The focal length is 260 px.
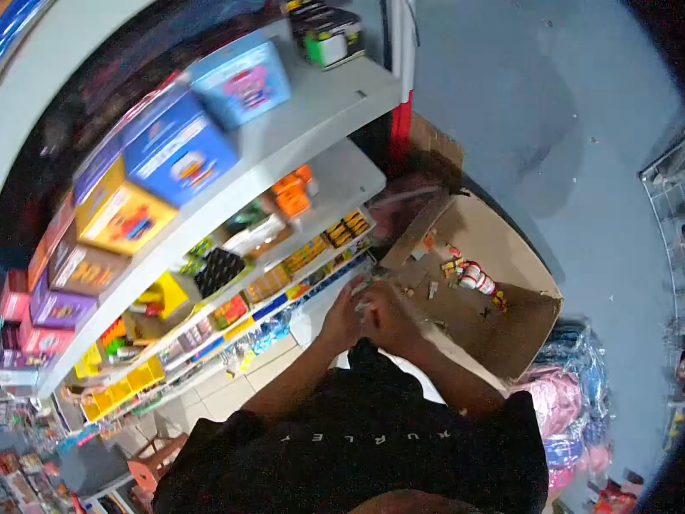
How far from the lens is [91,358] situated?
1.135ft

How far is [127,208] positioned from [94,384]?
0.601m

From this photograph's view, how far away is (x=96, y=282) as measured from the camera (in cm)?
19.5

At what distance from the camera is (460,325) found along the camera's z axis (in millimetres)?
911

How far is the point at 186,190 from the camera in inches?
8.40

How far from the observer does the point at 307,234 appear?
502 millimetres

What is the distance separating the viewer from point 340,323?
18.12 inches

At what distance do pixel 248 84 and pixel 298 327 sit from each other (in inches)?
46.98

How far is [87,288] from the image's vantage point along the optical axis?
0.187m

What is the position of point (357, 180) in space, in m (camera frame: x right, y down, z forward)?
(0.031, -0.144, 0.486)

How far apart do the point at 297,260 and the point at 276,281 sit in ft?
0.288

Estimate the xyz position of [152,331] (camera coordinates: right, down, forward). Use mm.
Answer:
(-370, 149, 405)

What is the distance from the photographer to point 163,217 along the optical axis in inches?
8.56

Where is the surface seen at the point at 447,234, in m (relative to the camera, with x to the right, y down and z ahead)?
(0.400, -0.086, 0.945)

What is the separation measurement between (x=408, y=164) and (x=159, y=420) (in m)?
2.218

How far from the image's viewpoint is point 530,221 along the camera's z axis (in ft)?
2.156
